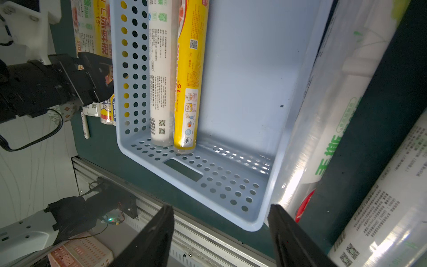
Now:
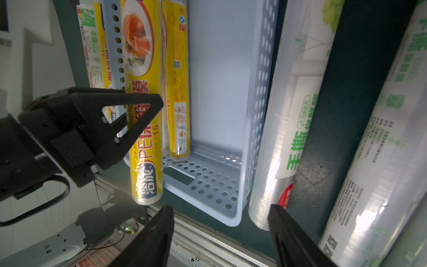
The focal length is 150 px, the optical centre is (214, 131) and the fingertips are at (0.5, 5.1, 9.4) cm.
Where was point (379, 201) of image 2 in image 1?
[418, 216]
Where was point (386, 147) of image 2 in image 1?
out of view
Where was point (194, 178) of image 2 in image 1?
[203, 174]
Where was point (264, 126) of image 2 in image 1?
[295, 125]
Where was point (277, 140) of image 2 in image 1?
[310, 142]
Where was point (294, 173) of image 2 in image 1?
[319, 179]
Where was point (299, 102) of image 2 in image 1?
[344, 103]
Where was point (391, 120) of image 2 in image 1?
out of view
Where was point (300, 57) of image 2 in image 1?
[355, 53]
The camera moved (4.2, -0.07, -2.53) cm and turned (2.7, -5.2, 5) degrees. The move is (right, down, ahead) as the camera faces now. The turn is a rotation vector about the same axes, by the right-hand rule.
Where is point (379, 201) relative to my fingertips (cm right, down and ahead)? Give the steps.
Match in image 1: (418, 216)
Lens distortion: small
Corrected for the turn = (418, 216) rotated by (-2.7, 5.2, -5) degrees = (478, 217)
Disparity in x = 478 − 379 = 99 px
Pixels from centre = 478 − 214 = 264 px
Depth = (focal length × move right − pixels from centre × move ahead) / disparity = (150 × 4.2 − 264 × (-2.53)) / 99 = (630 − (-667.92)) / 99 = 1297.92 / 99 = 13.1 cm
Right of the camera ≈ 14.5 cm
Down from the camera ≈ 5.7 cm
From the fingertips = (right, down, depth) − fingertips = (14.5, 5.7, 13.1) − (0.5, 5.1, 9.4) = (14.0, 0.6, 3.7) cm
Between the fingers? no
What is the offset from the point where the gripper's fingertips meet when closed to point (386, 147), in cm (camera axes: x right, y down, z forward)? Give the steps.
Match in image 1: out of view, so can't triangulate
Estimated depth ≈ 12.5 cm
Right of the camera = (x − centre x) × depth / focal length = (386 − 214) × 12.5 / 150 = 14.3 cm
Down from the camera = (y − centre y) × depth / focal length = (147 − 131) × 12.5 / 150 = 1.3 cm
From the fingertips = (right, down, depth) − fingertips = (14.3, 1.3, 12.5) − (0.5, 5.1, 9.4) = (13.8, -3.8, 3.1) cm
Between the fingers? no
